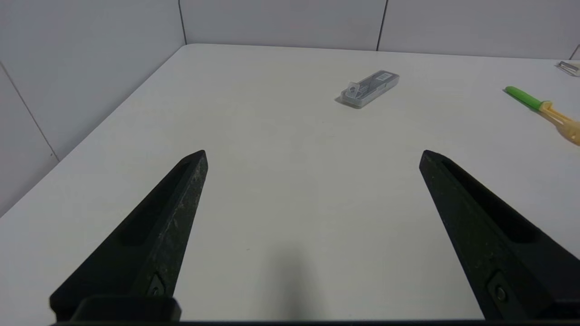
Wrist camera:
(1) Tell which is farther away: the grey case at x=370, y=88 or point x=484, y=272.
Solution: The grey case at x=370, y=88.
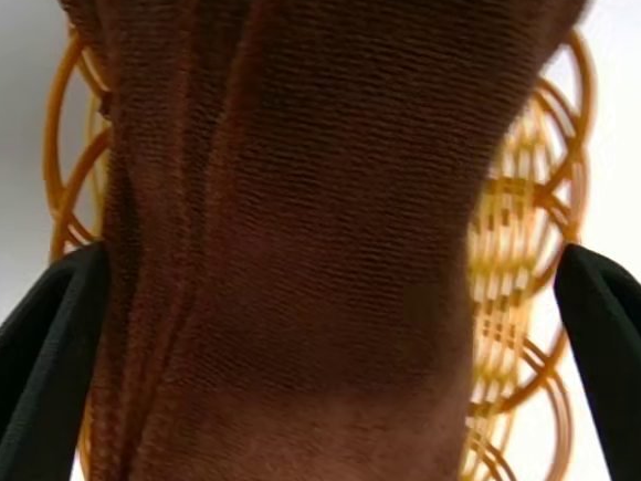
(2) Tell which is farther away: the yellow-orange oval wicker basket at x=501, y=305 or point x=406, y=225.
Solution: The yellow-orange oval wicker basket at x=501, y=305.
